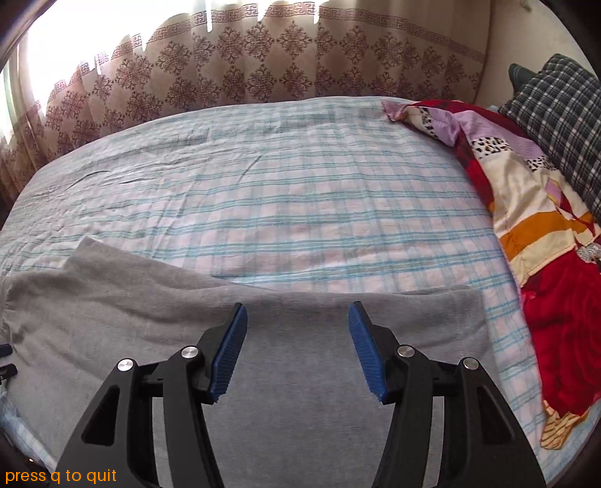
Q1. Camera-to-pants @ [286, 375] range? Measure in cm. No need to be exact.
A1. 15 centimetres

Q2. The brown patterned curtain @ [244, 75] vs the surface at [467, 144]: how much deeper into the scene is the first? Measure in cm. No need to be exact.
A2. 36 centimetres

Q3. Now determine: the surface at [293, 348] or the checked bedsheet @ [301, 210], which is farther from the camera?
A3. The checked bedsheet @ [301, 210]

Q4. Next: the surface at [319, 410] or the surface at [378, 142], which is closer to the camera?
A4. The surface at [319, 410]

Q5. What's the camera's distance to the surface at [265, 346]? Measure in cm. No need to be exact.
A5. 16 centimetres

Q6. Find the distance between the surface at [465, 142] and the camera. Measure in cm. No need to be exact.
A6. 24 centimetres

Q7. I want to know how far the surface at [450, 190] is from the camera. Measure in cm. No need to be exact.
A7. 27 centimetres

